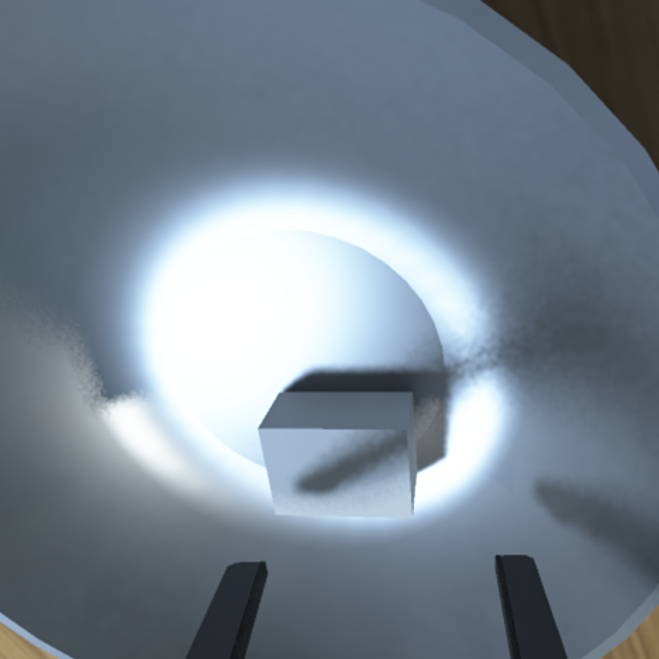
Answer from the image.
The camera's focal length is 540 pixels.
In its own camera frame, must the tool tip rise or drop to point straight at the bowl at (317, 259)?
up
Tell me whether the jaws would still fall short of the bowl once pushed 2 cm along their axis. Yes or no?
yes
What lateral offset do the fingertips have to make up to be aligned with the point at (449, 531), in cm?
right 1.8 cm
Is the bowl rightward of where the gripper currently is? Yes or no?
no
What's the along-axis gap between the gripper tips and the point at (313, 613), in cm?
1.6 cm
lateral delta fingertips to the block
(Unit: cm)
left 1.0 cm
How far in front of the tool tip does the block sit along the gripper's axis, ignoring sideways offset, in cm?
1.7 cm
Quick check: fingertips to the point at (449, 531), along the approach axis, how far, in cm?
2.2 cm
